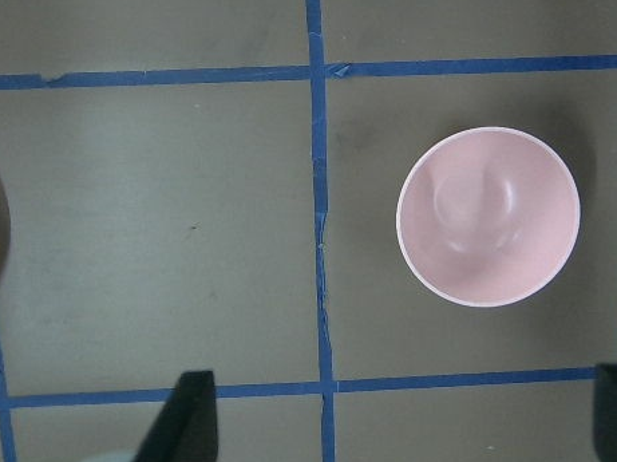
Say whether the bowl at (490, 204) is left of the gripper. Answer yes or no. No.
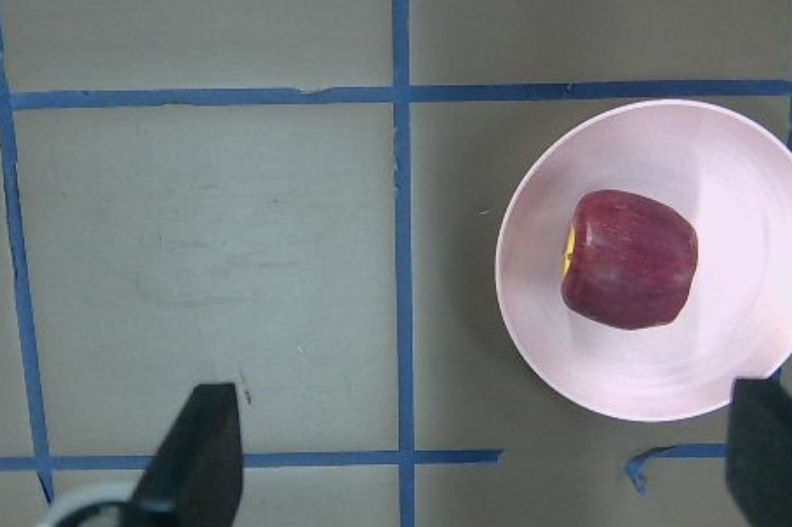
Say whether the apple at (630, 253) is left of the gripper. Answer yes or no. No.
